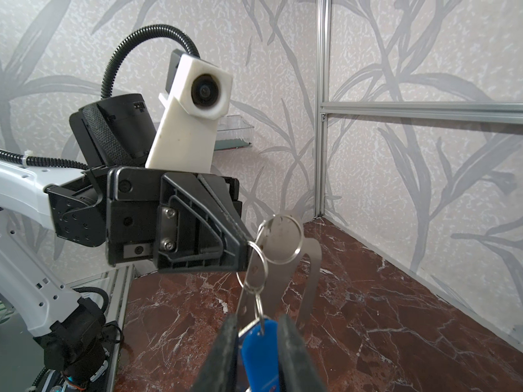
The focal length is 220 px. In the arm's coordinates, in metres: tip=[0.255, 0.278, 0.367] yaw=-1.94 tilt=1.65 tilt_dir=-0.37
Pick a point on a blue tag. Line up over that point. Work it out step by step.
Blue tag: at (260, 349)
Going straight down, the gripper lands at: (255, 349)
Offset right in the image ≈ 0.002 m
Offset up in the image ≈ 0.001 m
Image right, in the arm's axes = (cos(yaw), sin(yaw)) = (cos(-1.94), sin(-1.94)) = (-0.361, -0.933)
Image up, in the arm's axes = (-sin(yaw), cos(yaw)) = (0.933, -0.361)
Move = offset right × image right + offset up × image up = 0.002 × (-0.361, -0.933) + 0.001 × (0.933, -0.361) = (0.000, -0.002) m
Target = tip + move = (0.255, 0.278) + (0.000, -0.002) = (0.255, 0.276) m
Length of the move = √(0.000² + (-0.002)²) = 0.002 m
Already lined up (within 0.02 m)? 0.002 < 0.02, so yes
